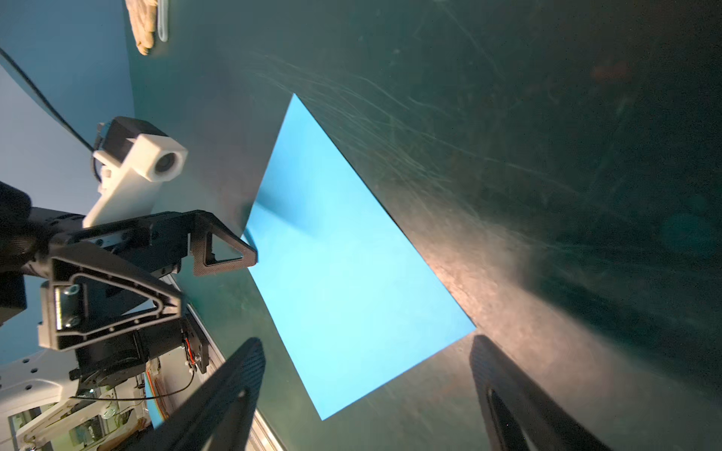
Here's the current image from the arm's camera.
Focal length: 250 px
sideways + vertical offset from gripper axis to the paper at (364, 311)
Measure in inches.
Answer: 0.1 inches to the right / 2.0 inches down
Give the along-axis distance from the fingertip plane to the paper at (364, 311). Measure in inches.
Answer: 2.8 inches
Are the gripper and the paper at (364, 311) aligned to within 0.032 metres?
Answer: No
